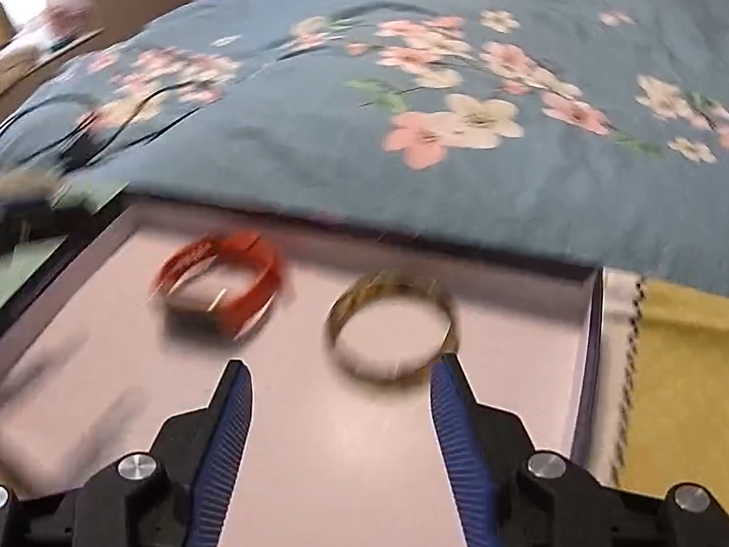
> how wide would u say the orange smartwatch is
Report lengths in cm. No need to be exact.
about 7 cm
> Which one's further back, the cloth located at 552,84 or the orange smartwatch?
the cloth
